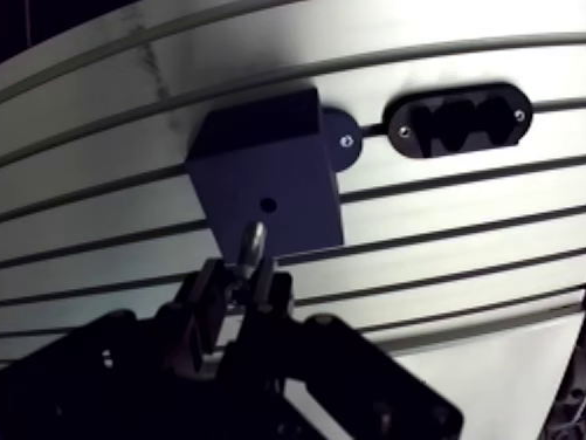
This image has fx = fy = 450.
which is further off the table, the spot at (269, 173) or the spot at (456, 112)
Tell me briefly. The spot at (269, 173) is higher.
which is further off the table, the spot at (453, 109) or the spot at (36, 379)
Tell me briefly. The spot at (36, 379) is higher.
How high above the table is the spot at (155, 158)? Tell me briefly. Its height is 0 in.
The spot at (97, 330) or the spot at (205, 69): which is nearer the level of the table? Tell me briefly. It's the spot at (205, 69).
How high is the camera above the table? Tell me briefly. The camera is at 11 in.
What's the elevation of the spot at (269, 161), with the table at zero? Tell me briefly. Its height is 3 in.
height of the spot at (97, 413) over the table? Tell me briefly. Its height is 9 in.
